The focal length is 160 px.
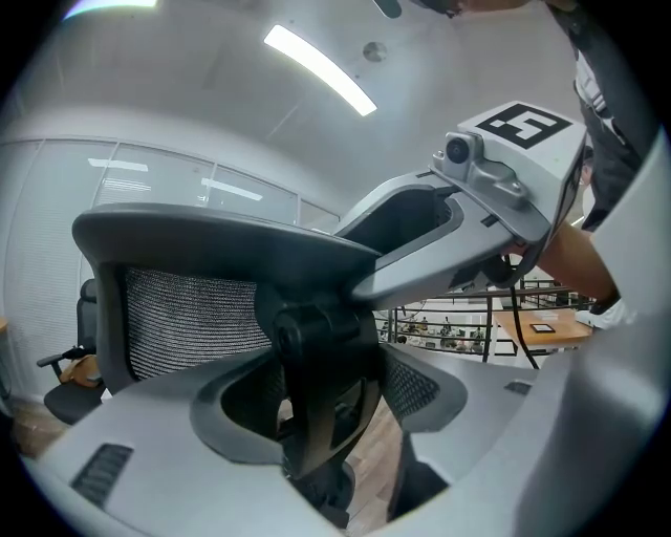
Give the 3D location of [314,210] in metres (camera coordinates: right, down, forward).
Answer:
(-0.269, -0.868, 2.227)

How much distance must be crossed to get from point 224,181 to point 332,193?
1.650 metres

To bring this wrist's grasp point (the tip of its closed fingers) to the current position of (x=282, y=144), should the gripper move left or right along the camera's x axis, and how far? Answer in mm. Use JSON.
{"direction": "left", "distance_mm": 682}

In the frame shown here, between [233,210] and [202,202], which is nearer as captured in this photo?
[202,202]

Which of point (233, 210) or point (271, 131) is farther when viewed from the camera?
point (271, 131)

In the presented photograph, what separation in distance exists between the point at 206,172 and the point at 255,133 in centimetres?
85.3

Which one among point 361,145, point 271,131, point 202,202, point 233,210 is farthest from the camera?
point 361,145

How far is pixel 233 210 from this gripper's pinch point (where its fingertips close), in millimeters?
1730

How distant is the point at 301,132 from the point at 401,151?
1.523 m

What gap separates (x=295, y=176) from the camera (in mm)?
1932

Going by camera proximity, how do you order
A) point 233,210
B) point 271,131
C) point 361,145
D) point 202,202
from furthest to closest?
point 361,145, point 271,131, point 233,210, point 202,202

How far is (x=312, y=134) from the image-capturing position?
6.177ft

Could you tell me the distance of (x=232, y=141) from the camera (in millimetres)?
1290

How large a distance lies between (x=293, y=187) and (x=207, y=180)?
3.425 feet

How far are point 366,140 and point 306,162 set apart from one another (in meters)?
0.982

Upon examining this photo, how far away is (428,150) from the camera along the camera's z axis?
1.806m

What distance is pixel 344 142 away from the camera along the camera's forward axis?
6.643 feet

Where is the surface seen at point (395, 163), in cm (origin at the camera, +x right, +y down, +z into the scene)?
(102.7, -172.5, 217.6)

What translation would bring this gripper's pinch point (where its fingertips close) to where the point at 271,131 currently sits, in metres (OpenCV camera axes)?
(-0.819, -1.880, 1.509)

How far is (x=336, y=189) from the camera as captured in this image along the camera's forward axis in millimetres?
2529

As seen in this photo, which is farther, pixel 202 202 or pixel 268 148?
pixel 268 148

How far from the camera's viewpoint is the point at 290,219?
1890 mm

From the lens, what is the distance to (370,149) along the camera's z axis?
2.115m

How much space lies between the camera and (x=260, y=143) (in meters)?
1.542

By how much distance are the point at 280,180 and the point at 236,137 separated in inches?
29.25

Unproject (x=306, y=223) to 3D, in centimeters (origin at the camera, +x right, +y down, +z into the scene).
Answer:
(-35.6, -62.9, 212.1)
